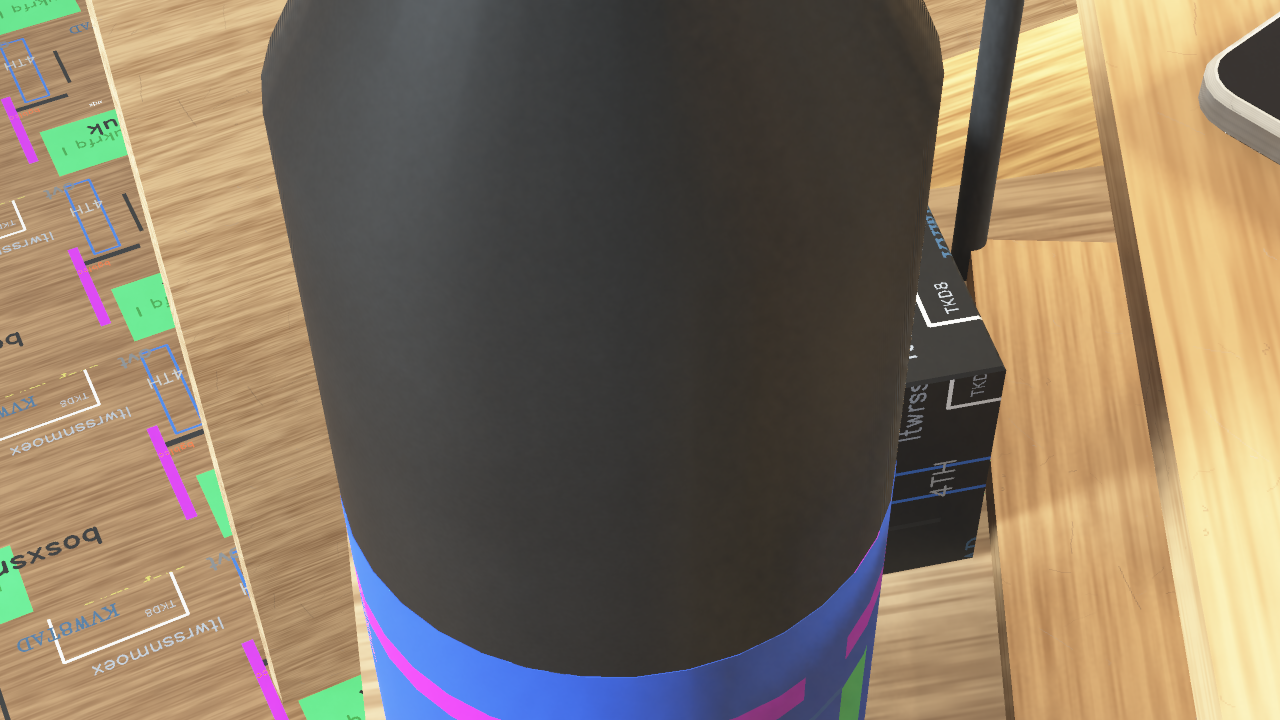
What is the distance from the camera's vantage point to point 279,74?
24.2 centimetres

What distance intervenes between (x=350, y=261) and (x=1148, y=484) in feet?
0.987

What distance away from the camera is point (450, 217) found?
22.3cm

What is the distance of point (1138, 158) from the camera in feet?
1.096

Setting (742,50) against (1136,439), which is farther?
(1136,439)

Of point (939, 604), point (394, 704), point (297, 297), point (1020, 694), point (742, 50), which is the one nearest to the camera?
point (742, 50)

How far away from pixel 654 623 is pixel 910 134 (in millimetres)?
79

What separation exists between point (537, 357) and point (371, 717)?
246mm

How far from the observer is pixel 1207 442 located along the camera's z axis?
29.1 cm

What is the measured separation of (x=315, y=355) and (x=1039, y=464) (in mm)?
265

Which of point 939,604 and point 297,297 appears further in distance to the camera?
point 297,297

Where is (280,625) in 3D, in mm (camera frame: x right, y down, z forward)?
(-211, 156, 1142)

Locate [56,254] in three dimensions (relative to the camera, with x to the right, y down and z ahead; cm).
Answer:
(-44.0, -8.0, 147.0)

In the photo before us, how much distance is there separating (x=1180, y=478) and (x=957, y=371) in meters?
0.148

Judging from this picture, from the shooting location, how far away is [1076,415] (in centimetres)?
50.1

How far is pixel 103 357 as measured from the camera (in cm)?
139.7

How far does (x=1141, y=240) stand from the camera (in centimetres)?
32.0

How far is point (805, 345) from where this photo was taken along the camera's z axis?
0.240 metres

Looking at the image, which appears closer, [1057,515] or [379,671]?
[379,671]

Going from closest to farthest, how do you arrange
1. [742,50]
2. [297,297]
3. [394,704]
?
[742,50], [394,704], [297,297]

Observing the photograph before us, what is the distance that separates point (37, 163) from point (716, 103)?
1416mm

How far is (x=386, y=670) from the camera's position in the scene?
0.317 m

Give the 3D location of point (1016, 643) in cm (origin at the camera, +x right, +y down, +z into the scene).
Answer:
(8.8, 6.6, 45.4)
